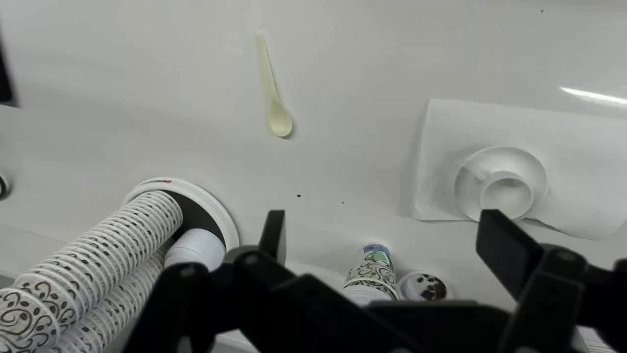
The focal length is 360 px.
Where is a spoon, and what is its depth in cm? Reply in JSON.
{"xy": [281, 124], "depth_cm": 54.5}
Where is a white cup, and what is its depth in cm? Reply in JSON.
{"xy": [199, 246], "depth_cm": 59.9}
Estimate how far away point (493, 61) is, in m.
0.45
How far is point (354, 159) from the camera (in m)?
0.54
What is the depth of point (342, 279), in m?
0.64
